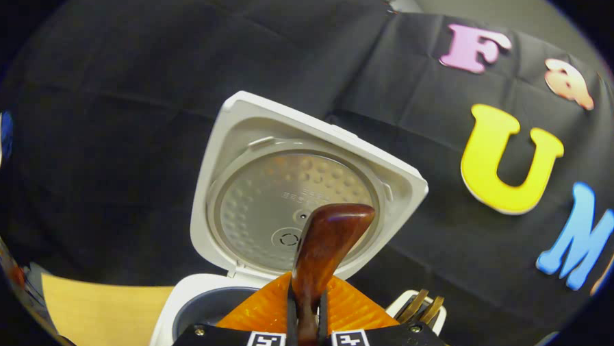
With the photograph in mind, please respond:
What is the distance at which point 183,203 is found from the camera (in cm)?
82.9

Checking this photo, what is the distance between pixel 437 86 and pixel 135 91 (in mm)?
1083

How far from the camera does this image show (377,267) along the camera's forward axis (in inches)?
27.00

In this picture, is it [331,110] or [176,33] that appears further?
[331,110]

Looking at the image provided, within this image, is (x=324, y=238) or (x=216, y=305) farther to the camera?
(x=216, y=305)

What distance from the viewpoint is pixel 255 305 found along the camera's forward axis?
88 millimetres

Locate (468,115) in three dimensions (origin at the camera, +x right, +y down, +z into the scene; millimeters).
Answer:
(539, -222, 564)

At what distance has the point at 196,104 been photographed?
725 millimetres

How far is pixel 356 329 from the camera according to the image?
6.9 centimetres

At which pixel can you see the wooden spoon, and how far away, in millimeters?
[326,243], 83 millimeters

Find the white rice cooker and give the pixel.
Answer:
(282,202)

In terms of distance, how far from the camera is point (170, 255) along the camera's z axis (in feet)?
2.741

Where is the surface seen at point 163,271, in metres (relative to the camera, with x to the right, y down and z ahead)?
(-0.717, 0.555, 0.821)

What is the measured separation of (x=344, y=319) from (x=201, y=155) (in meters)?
0.882

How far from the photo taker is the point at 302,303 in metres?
0.090

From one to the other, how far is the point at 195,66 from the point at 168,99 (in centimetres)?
17.1

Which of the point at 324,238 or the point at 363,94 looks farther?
the point at 363,94

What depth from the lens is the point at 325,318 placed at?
7.6 centimetres

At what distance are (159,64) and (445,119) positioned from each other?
102.1cm
